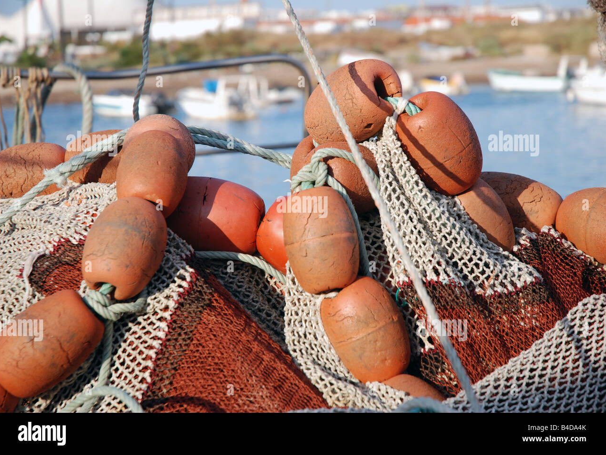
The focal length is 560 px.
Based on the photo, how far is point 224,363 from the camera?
1.85 m

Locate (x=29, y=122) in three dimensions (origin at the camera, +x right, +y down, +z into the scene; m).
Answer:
(-1.92, -0.74, 3.91)

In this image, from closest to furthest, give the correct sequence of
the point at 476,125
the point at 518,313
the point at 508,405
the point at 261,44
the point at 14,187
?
the point at 508,405 → the point at 518,313 → the point at 14,187 → the point at 476,125 → the point at 261,44

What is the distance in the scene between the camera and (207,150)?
14.0 ft

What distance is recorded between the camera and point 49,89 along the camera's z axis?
4.00m

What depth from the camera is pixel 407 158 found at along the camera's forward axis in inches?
86.9

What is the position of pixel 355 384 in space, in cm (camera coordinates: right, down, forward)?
(18, 53, 188)

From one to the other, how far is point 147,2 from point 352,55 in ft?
130

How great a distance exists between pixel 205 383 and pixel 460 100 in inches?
933

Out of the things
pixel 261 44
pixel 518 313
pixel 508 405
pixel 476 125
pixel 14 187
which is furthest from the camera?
pixel 261 44

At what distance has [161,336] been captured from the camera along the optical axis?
6.21ft

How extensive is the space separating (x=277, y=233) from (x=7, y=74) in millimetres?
2638

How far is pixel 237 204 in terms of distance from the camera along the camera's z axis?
2304mm

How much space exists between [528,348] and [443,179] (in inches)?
27.8

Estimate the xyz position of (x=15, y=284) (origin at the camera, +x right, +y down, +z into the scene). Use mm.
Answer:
(-1036, 205, 2000)

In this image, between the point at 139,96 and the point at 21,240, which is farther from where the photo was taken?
the point at 139,96

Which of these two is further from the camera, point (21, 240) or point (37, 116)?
point (37, 116)

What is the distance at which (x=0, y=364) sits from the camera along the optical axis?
1.71 meters

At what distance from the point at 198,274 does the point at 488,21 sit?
71.6m

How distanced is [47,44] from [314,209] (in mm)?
22146

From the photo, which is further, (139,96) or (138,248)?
(139,96)

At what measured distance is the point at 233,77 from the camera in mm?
36805

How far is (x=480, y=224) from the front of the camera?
2257 mm
